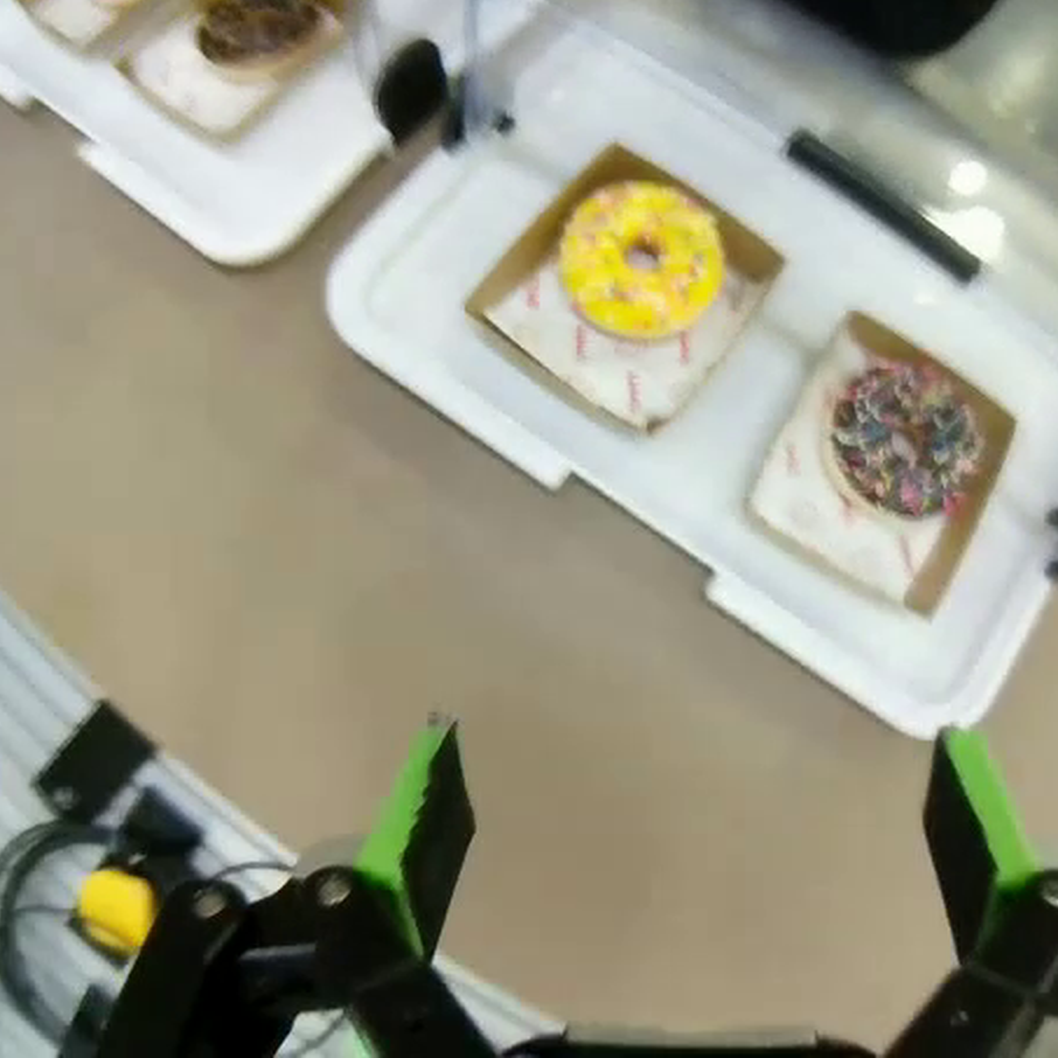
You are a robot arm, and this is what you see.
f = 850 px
If you stood behind the lens, would the yellow donut at pixel (638, 251) be on your right compared to the sprinkled donut at pixel (902, 437)?
no
In a photo editor, should I drag the yellow donut at pixel (638, 251) right or left to bring it horizontally closer to the sprinkled donut at pixel (902, 437)?
right
